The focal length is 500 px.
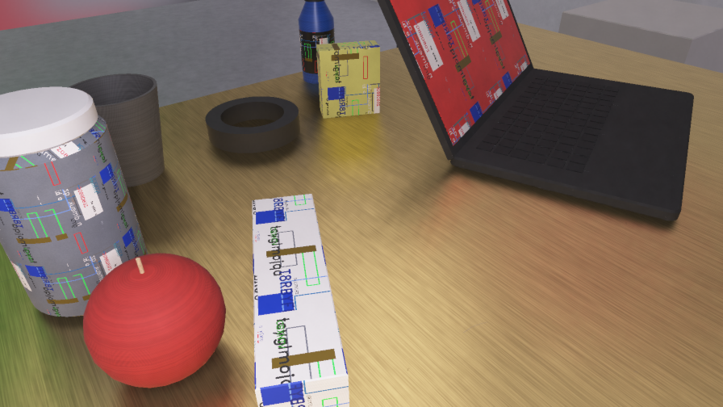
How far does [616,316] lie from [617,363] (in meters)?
0.04

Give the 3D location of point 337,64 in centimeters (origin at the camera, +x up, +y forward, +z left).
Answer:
(17.1, 61.9, 2.9)

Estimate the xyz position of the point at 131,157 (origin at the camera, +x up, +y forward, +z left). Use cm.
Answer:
(4.5, 50.2, 22.8)

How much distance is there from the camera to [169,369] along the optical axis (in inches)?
11.36

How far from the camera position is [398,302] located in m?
0.38

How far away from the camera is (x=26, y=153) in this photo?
0.30 metres

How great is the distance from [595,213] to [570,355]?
0.18m

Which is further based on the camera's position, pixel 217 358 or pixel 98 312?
pixel 217 358

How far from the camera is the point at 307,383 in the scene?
0.28 meters

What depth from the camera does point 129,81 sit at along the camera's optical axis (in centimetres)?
53.2

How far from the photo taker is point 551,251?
0.42 meters

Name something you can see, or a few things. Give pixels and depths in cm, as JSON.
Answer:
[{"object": "laptop", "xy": [540, 111], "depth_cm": 63.6}, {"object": "box", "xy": [348, 78], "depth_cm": 63.2}, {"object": "cup", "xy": [130, 122], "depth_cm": 48.0}]

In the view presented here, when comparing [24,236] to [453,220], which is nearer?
[24,236]

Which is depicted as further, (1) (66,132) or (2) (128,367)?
(1) (66,132)

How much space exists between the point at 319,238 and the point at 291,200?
5.9 centimetres

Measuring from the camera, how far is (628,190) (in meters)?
0.48

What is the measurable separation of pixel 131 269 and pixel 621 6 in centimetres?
258.7

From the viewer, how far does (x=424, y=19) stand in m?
0.54
